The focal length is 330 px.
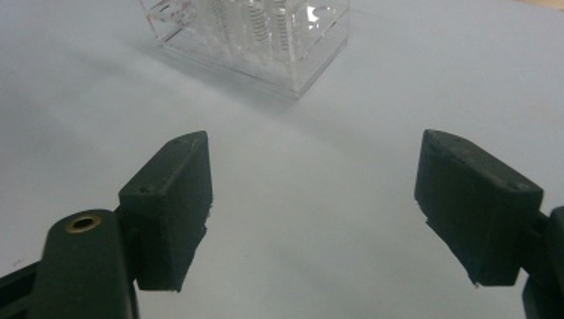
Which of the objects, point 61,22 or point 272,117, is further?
point 61,22

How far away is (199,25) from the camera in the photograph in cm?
26.1

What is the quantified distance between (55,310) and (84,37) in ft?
1.153

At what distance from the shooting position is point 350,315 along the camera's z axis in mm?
157

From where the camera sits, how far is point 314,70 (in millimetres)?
253

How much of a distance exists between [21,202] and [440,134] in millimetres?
249

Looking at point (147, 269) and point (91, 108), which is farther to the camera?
point (91, 108)

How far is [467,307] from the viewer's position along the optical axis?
6.05 inches

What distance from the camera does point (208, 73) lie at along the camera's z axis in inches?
10.85

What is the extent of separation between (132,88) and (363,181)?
20.1 centimetres

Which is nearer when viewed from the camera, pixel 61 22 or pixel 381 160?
pixel 381 160

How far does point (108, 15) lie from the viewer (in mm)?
349

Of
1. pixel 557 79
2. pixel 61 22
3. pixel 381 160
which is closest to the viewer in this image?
pixel 381 160

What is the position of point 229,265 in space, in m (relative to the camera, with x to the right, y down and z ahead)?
(-0.028, 0.057, 0.178)

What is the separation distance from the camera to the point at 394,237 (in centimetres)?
17.7

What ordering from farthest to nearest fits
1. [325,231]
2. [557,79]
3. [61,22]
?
1. [61,22]
2. [557,79]
3. [325,231]

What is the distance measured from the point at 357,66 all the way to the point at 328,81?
0.029 metres

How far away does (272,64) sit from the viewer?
0.241 meters

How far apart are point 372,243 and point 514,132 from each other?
12.4 centimetres

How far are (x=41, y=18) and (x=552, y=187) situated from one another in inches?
18.84

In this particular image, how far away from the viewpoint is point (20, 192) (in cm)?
22.1

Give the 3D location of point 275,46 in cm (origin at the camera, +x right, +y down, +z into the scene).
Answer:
(-0.4, -7.7, 22.5)

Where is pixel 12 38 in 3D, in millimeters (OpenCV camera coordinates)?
(-272, -122, 338)
